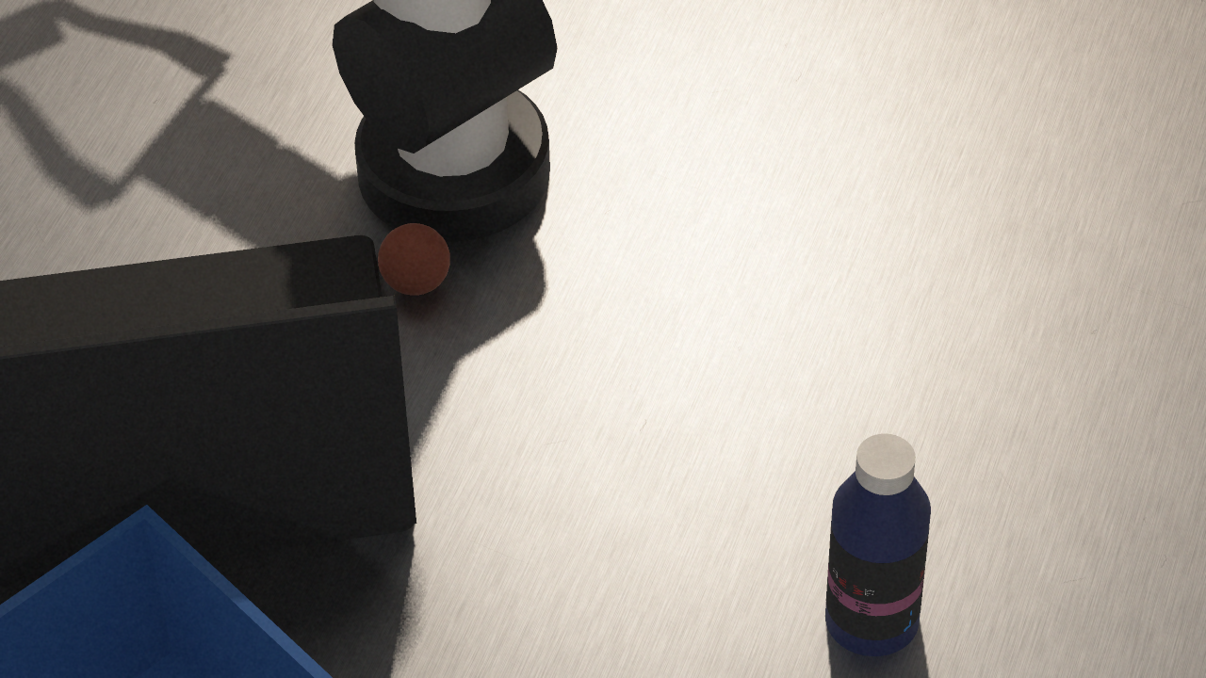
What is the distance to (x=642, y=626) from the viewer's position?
166.1 cm

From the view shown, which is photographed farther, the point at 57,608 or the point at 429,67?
the point at 429,67

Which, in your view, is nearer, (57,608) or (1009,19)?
(57,608)

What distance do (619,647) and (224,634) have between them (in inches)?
8.69

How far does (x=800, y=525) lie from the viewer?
170.5 centimetres

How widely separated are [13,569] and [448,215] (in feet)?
1.126

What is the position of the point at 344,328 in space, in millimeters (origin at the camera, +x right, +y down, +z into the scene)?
(-131, -5, 1543)

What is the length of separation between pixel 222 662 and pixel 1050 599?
0.449 meters

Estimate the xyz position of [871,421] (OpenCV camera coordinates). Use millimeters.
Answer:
(154, 47, 1754)

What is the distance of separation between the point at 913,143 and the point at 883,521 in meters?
0.401

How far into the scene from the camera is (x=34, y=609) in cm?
154.0

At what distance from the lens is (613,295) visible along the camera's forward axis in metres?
1.821

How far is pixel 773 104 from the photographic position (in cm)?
192.6

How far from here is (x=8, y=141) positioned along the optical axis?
6.282ft

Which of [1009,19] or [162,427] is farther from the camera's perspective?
[1009,19]

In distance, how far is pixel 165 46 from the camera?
197.0 cm

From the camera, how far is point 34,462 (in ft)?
5.230
